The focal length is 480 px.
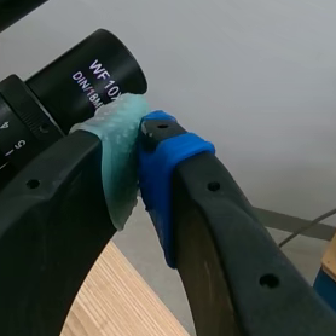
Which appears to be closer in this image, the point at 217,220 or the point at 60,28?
the point at 217,220

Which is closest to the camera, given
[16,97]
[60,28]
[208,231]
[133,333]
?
[208,231]

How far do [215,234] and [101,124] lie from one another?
48mm

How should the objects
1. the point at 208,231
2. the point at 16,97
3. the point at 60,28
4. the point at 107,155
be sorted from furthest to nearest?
the point at 60,28 > the point at 16,97 > the point at 107,155 > the point at 208,231

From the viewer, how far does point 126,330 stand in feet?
1.641

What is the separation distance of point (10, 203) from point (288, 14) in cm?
116.9

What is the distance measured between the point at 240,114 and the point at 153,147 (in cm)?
128.9

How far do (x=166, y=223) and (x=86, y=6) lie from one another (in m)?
1.143

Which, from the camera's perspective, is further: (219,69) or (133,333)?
(219,69)

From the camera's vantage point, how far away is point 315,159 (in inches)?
57.63

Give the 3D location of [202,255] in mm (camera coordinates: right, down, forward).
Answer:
(6, 15, 82)

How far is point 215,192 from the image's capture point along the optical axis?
0.088m

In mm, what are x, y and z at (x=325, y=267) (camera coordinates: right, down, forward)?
(383, 240, 1161)

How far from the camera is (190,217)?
8.9 centimetres

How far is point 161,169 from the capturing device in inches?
4.03

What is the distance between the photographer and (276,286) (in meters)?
0.067

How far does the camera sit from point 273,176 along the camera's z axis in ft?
5.049

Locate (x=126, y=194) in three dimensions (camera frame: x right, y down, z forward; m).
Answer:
(-0.010, 0.006, 0.119)

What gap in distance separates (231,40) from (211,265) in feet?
3.885

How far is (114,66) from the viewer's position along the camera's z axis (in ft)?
0.528

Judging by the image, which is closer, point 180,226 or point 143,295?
point 180,226

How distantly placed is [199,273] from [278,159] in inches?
56.55

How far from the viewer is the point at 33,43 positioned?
123.4 centimetres
